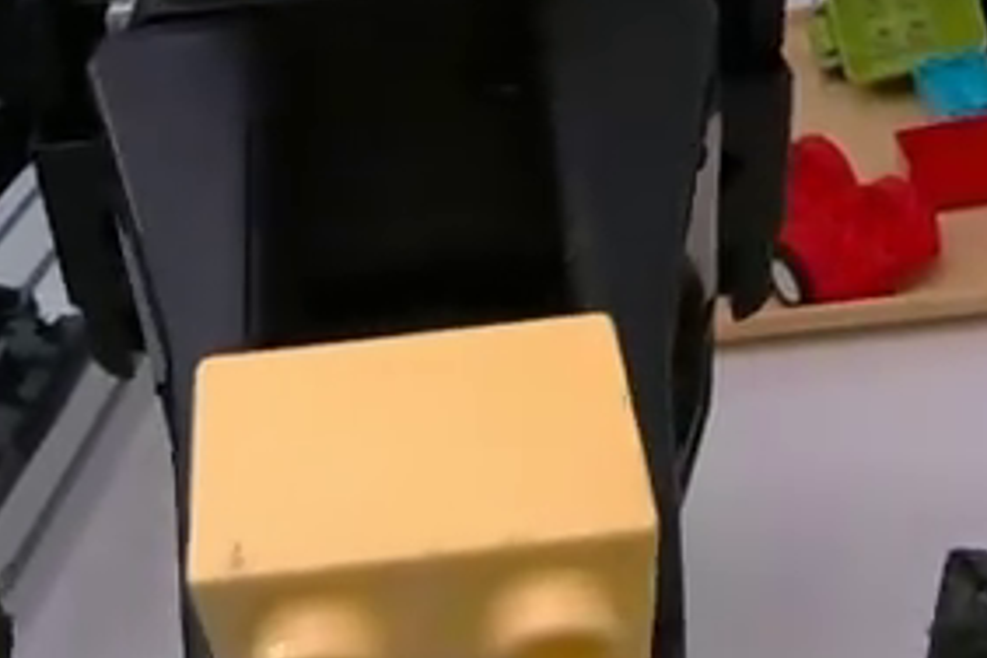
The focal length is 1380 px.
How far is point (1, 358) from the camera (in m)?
0.522
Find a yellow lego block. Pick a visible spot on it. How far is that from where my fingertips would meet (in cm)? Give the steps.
Where the fingertips would meet: pixel (472, 635), depth ≈ 9.5 cm
Yellow lego block: pixel (425, 544), depth ≈ 9.3 cm
Forward = object depth - fingertip depth = 9.3 - 9.5 = -0.2 cm
Right of the fingertips ≈ -0.3 cm
Down from the fingertips ≈ -0.7 cm
Straight-line distance = √(forward² + right² + down²) = √((-0.2)² + (-0.3)² + (-0.7)²) = 0.8 cm
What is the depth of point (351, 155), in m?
0.174
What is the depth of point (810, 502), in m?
0.427
